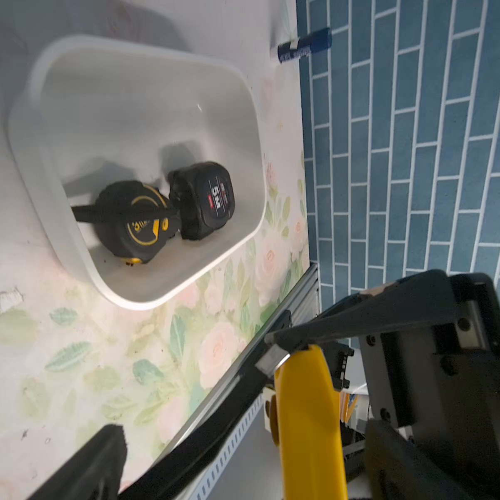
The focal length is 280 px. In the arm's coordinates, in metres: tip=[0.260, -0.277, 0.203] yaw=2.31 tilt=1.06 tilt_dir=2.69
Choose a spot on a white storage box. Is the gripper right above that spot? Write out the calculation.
White storage box: pixel (123, 111)
Spot straight below the gripper: (7, 326)
Gap right in the picture ≈ 0.096 m
Gap up in the picture ≈ 0.157 m
Picture right, in the arm's axes = (cos(yaw), sin(yaw)) = (cos(2.31), sin(2.31)) = (-0.674, 0.739)
Picture up, in the arm's axes = (-sin(yaw), cos(yaw)) = (-0.739, -0.674)
Move = gap right × picture right + gap up × picture up = 0.096 × (-0.674, 0.739) + 0.157 × (-0.739, -0.674) = (-0.181, -0.035) m
Goal = tip + move = (0.260, -0.277) + (-0.181, -0.035) = (0.079, -0.312) m
Length of the move = √((-0.181)² + (-0.035)²) = 0.184 m
Lined up (within 0.02 m)? 0.184 ≥ 0.02, so no
